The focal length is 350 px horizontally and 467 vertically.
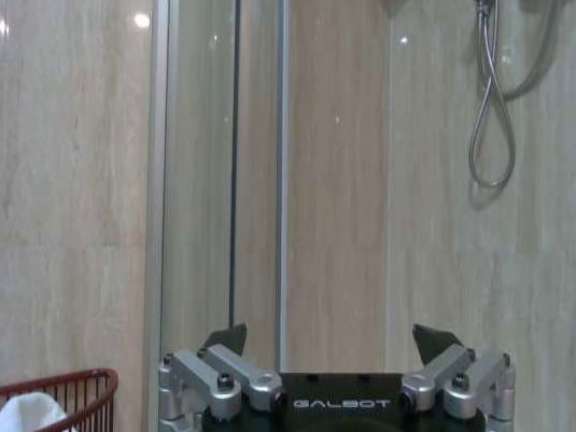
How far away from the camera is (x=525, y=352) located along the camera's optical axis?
0.91 metres

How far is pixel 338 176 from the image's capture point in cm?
119.1

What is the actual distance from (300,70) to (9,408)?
92.5 centimetres

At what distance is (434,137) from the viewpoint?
116.4 centimetres

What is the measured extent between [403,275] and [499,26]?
0.67m

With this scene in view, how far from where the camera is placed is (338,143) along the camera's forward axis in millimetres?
1193

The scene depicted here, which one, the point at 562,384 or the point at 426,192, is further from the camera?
the point at 426,192

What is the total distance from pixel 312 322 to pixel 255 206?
34.5 centimetres

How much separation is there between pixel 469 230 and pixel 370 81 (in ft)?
1.76

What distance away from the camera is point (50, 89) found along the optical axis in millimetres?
743

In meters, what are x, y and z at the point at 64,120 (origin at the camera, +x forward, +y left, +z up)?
(0.756, 0.462, 0.149)

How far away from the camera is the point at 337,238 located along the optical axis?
46.69 inches

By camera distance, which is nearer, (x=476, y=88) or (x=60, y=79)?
(x=60, y=79)

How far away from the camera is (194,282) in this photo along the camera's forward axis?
890 mm

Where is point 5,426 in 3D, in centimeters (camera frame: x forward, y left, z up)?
(62.6, 47.7, -26.8)

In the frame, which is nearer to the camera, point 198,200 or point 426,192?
point 198,200

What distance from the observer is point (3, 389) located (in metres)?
0.69

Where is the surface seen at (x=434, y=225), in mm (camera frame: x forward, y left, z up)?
(1147, -495, -24)

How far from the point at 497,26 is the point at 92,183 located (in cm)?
114.0

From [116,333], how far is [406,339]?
0.92 metres

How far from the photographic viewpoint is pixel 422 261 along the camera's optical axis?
3.865 ft
